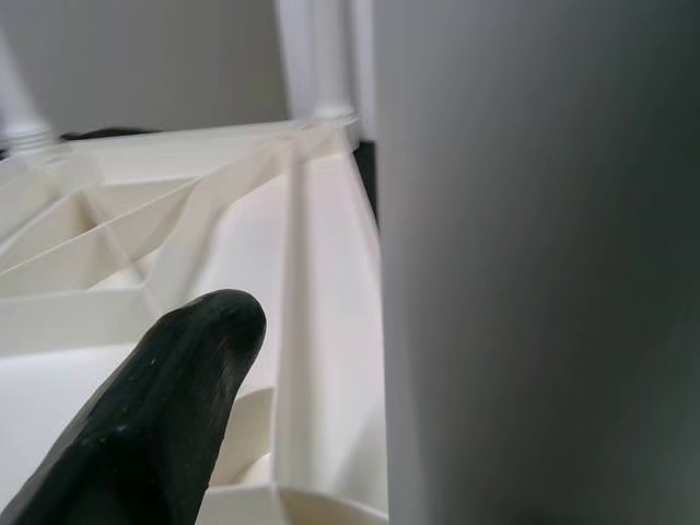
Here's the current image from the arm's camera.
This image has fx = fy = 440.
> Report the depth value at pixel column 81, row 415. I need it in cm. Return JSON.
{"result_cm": 6.2}
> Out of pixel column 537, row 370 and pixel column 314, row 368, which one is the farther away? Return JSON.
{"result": "pixel column 314, row 368"}
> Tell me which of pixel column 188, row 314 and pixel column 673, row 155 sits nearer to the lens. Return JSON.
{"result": "pixel column 673, row 155"}
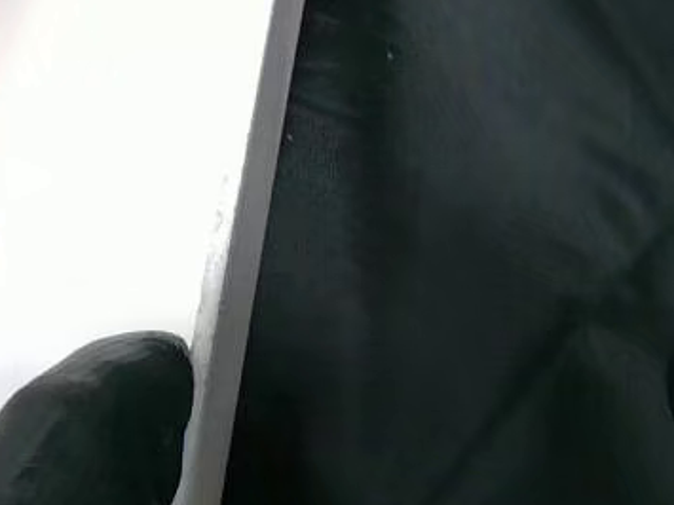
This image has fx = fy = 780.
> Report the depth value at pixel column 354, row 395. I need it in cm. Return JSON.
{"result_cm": 14.4}
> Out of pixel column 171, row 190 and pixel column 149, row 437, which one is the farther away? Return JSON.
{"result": "pixel column 171, row 190"}
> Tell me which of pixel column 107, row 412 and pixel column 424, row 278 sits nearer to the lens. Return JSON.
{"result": "pixel column 107, row 412"}
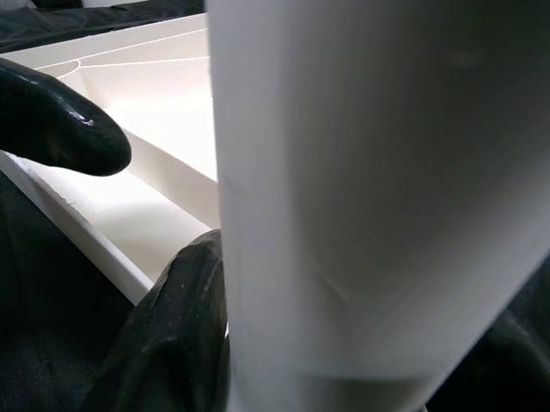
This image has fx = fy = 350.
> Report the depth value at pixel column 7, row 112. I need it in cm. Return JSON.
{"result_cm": 9.9}
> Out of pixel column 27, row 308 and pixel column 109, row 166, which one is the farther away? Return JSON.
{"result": "pixel column 27, row 308"}
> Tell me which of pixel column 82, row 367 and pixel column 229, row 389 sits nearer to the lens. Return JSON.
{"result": "pixel column 229, row 389"}
